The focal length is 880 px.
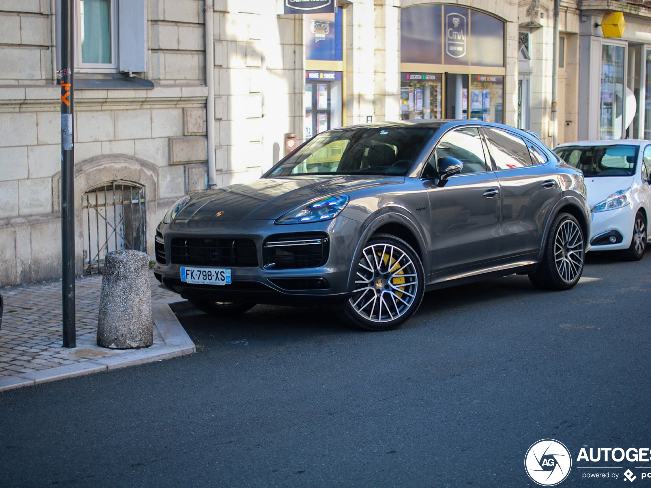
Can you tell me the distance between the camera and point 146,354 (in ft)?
20.8

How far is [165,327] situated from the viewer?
285 inches

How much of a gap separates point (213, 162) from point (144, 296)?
5521 millimetres

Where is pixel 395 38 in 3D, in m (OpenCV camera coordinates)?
(1.33, -3.90, 16.58)

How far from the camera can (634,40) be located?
2642cm

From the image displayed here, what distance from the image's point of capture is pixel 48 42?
9.80m

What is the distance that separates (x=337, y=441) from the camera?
4465mm

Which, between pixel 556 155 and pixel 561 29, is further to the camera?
pixel 561 29

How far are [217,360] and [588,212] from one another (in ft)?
15.7

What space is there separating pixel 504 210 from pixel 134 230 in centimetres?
507

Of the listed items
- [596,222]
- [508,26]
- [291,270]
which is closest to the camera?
[291,270]

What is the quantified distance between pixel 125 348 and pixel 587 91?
2005 centimetres

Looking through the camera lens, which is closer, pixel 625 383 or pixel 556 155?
pixel 625 383

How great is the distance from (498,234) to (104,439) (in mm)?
4531

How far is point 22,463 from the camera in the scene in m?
4.25

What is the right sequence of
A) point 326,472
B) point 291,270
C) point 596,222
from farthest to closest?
point 596,222, point 291,270, point 326,472

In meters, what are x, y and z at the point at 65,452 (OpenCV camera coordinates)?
(-1.30, 1.05, 4.40)

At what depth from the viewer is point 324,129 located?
16032mm

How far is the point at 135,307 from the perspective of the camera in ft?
21.5

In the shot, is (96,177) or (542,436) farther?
(96,177)

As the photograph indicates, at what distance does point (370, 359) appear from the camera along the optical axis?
614 centimetres

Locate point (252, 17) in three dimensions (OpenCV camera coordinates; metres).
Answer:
(-1.04, -3.21, 12.40)

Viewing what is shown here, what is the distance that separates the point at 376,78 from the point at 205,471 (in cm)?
1310
